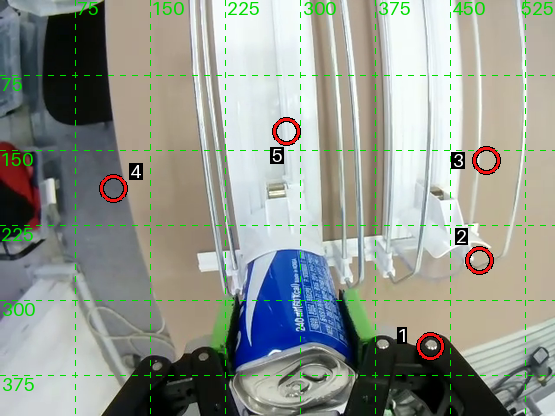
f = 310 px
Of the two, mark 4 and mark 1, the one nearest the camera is mark 1.
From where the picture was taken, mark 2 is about 26.9 centimetres away.
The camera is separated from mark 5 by 20.6 centimetres.
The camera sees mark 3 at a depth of 22.8 centimetres.
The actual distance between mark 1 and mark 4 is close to 129.0 centimetres.
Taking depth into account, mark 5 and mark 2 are 22.6 centimetres apart.
